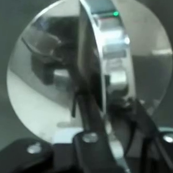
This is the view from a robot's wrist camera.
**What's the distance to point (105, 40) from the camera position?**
159 mm.

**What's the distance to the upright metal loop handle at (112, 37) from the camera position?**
160 mm.

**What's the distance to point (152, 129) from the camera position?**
140 mm.

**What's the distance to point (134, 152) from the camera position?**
146 mm.

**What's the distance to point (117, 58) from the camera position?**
159 mm.

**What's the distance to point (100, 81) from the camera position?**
162 mm.

